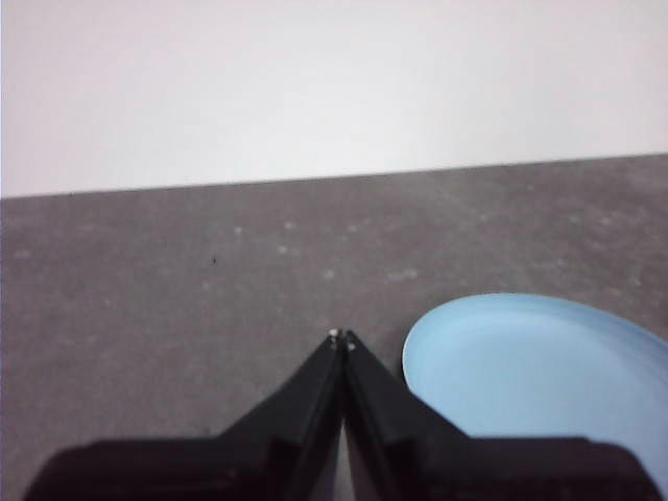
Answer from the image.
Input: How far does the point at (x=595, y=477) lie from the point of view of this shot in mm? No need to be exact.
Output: 52 mm
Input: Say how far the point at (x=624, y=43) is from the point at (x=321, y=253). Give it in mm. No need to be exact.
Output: 713 mm
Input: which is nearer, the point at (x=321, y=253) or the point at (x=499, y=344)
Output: The point at (x=499, y=344)
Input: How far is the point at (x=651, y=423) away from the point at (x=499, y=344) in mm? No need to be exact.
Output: 114 mm
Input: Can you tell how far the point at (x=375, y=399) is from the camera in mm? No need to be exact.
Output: 91 mm
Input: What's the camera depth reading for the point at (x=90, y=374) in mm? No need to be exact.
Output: 362 mm
